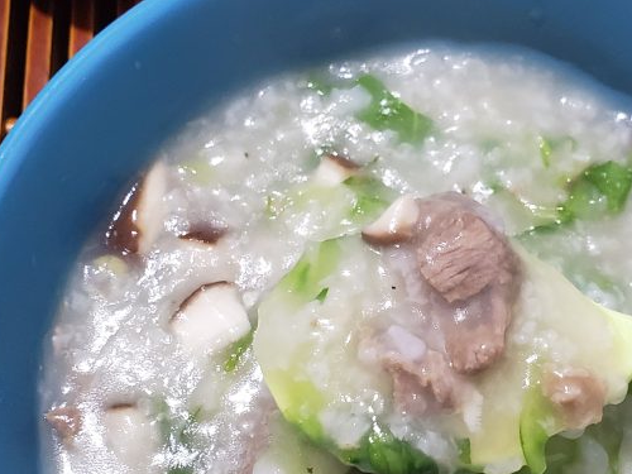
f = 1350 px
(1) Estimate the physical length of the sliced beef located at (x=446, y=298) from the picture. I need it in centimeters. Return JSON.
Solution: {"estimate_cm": 3.6}
